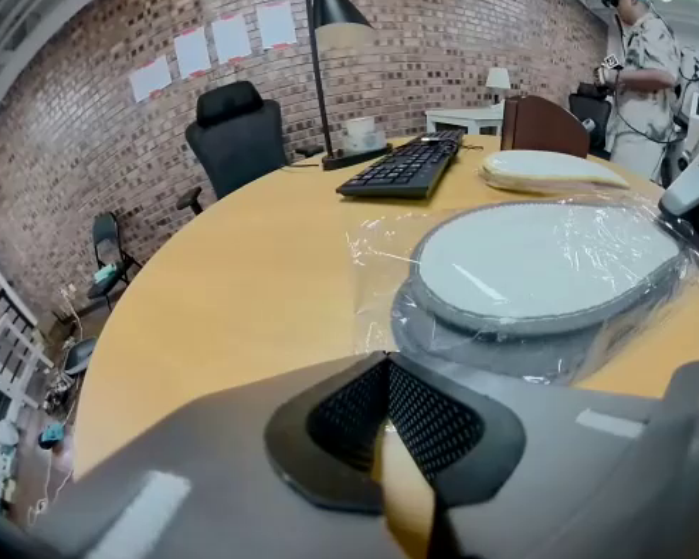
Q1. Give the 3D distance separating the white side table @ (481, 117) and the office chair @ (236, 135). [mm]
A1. approx. 1412mm

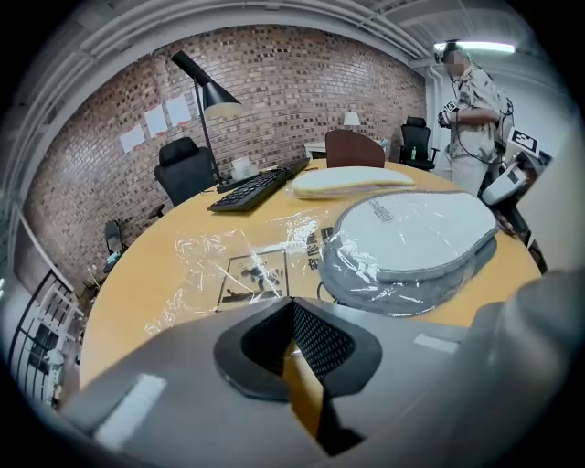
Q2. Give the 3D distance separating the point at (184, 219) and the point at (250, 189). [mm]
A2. approx. 225mm

